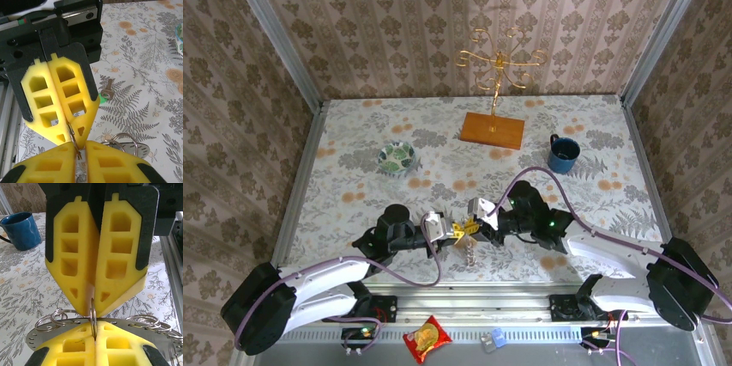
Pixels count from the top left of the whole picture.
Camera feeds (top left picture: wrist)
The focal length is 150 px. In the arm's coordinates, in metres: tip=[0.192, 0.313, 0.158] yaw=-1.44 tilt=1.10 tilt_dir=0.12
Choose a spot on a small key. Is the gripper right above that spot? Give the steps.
Small key: pixel (107, 88)
Spot straight below the gripper: (80, 179)
Offset right in the image ~ 0.058 m
Offset up in the image ~ 0.158 m
Image right, in the arm's axes = (cos(yaw), sin(yaw)) = (cos(-1.44), sin(-1.44)) = (0.130, -0.991)
Image up, in the arm's axes = (-sin(yaw), cos(yaw)) = (0.991, 0.130)
Move = offset right * image right + offset up * image up = 0.058 * (0.130, -0.991) + 0.158 * (0.991, 0.130) = (0.164, -0.037) m
New position = tip + move = (0.192, 0.313) + (0.164, -0.037) = (0.356, 0.276) m
Length of the move = sqrt(0.164**2 + (-0.037)**2) = 0.168 m
Lined up (within 0.02 m)? 0.168 >= 0.02, so no
